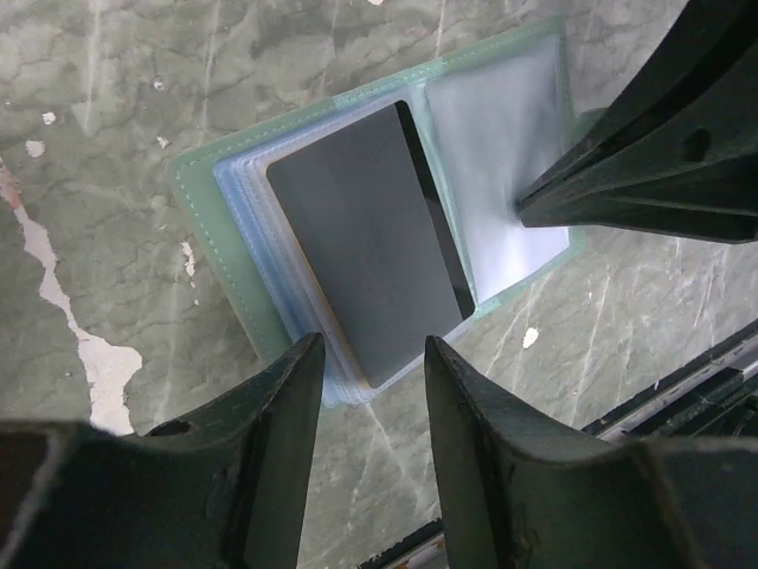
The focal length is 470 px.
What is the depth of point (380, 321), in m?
0.174
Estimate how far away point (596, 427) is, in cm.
28.1
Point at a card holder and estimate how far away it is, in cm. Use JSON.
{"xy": [456, 103], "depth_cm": 17.4}
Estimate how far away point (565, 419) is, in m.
0.253
